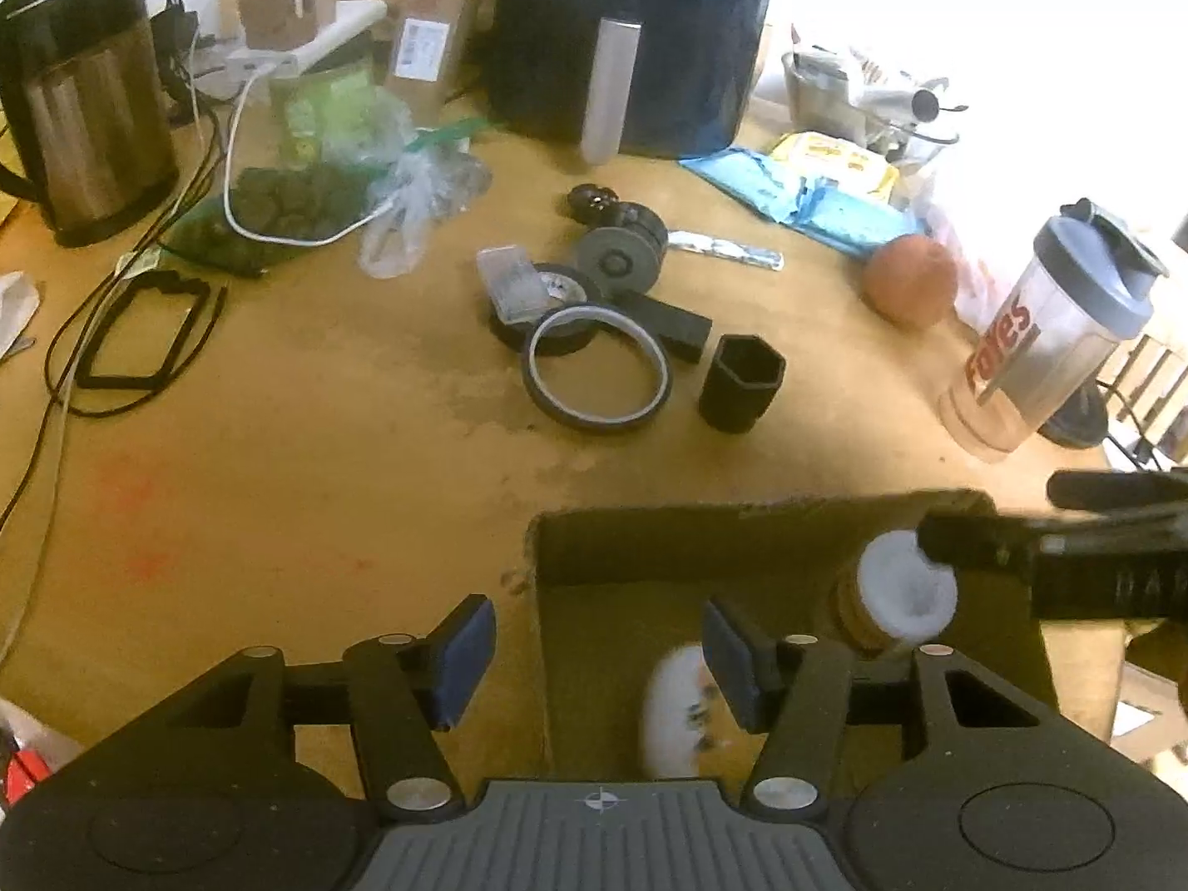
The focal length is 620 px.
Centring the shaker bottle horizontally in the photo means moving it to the left.
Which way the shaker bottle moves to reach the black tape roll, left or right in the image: left.
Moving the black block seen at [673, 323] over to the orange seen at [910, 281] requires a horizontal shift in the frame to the right.
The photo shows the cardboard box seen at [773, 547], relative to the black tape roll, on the right.
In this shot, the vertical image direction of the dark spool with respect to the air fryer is down.
